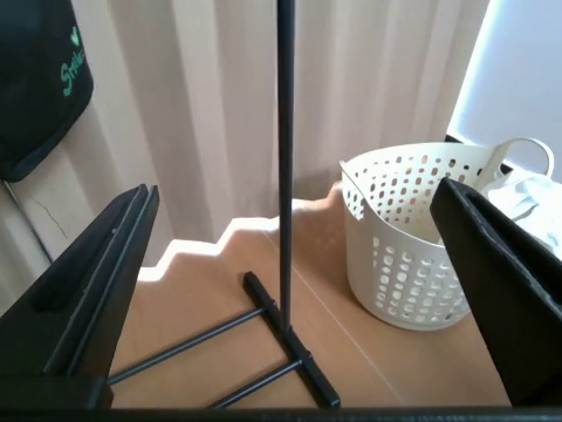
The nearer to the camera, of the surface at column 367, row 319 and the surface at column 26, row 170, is the surface at column 26, row 170.
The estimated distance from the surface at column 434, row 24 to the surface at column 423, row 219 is 0.582 m.
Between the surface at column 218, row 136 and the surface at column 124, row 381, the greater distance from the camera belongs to the surface at column 218, row 136.
